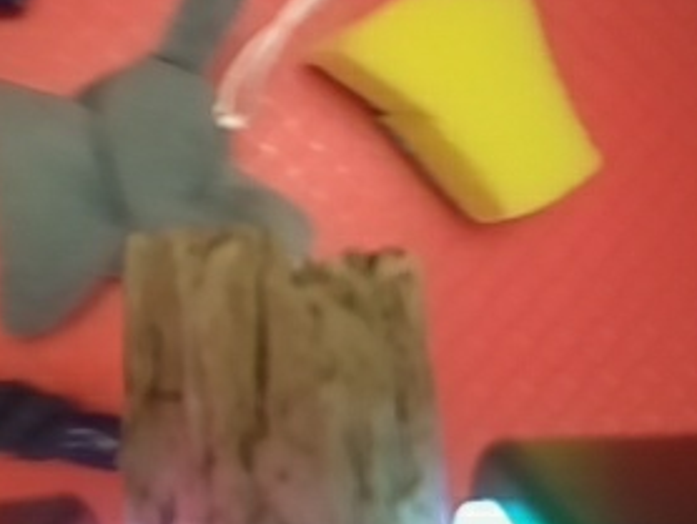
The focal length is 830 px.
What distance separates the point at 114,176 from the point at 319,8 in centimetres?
7.2

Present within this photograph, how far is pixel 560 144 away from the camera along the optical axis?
179mm

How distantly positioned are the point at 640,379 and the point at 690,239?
0.038 meters

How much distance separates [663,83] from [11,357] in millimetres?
173

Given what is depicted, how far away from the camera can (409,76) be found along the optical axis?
0.172 m

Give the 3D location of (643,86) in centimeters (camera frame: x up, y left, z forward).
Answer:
(4.4, -7.5, 21.2)

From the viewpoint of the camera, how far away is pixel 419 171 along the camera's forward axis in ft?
0.662

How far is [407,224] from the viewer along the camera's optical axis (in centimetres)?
20.1

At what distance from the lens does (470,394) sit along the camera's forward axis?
0.675ft

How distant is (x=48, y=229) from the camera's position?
6.21 inches

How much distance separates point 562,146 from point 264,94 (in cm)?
6.9

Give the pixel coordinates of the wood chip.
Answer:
(277, 510)

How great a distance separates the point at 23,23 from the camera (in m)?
0.184

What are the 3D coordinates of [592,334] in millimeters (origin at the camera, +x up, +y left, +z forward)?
(-18, -62, 211)

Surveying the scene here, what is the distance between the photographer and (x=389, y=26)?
17.1 cm
